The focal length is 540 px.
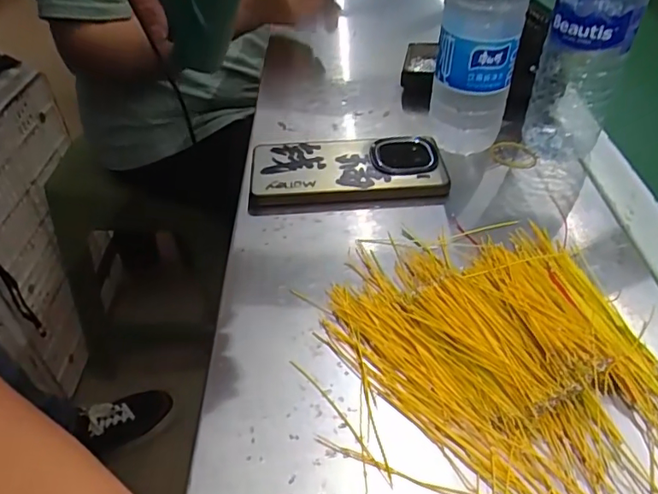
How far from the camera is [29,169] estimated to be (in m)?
1.013

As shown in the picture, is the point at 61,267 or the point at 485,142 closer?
the point at 485,142

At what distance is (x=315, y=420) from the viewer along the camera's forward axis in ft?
0.955

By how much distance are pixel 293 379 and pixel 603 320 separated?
18.7 cm

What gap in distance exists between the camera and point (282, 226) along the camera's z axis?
40.9cm

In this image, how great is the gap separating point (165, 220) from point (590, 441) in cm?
85.7

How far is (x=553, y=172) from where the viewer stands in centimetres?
48.1

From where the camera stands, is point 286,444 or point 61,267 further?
point 61,267

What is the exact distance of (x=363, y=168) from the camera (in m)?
0.444

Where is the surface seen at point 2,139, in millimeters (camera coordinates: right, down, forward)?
(-592, -194, 970)

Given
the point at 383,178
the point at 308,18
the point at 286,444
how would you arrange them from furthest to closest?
the point at 308,18
the point at 383,178
the point at 286,444

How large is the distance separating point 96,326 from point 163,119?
23.59 inches

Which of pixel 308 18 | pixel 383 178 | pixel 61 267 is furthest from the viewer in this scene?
pixel 61 267

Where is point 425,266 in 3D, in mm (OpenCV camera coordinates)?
(66, 13, 368)

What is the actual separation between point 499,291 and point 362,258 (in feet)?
0.332

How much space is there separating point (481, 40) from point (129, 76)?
49.7 centimetres

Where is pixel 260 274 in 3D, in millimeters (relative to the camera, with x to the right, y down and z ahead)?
(-50, 20, 391)

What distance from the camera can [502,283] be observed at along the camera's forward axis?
32.5cm

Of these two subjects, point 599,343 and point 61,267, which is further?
point 61,267

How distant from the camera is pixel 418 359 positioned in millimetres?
311

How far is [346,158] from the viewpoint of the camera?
0.454m

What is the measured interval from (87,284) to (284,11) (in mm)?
757

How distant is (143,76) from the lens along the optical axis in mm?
713
